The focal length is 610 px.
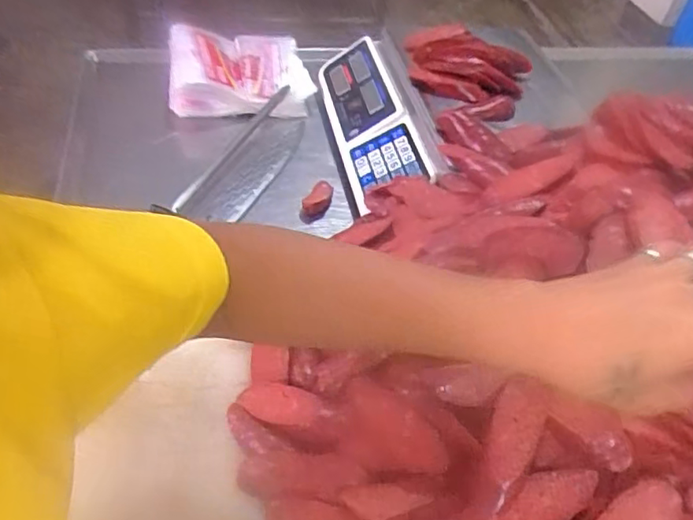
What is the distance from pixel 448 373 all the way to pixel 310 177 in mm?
387

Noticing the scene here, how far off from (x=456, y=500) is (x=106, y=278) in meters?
0.282

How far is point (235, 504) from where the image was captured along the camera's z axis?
0.450 m

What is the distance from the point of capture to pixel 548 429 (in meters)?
0.419

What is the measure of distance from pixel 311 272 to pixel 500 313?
10.2cm

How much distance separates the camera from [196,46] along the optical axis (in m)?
0.809

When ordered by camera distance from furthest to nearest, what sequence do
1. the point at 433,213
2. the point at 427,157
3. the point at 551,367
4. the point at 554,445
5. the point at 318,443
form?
the point at 427,157, the point at 433,213, the point at 318,443, the point at 554,445, the point at 551,367

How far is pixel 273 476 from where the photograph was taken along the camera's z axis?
1.507 ft

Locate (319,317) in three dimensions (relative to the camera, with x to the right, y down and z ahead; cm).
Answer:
(-1.5, 3.2, 34.0)

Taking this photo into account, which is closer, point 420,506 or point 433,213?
point 420,506

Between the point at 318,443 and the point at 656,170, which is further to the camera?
the point at 656,170

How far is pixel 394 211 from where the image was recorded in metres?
0.642

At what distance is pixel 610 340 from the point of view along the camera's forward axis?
291 millimetres

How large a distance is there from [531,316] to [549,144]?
1.425 feet

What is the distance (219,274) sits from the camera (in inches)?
12.79

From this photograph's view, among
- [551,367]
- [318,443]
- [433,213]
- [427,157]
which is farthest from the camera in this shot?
[427,157]

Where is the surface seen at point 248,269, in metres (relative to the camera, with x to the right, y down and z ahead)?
(-0.056, 0.005, 0.343)

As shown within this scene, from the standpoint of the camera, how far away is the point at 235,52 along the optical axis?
0.881 meters

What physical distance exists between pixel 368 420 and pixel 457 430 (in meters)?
0.069

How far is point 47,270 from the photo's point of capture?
24.0cm

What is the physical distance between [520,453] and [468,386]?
0.057 meters

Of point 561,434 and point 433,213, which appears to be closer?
point 561,434

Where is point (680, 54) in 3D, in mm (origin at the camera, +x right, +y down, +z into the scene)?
(641, -394, 1164)
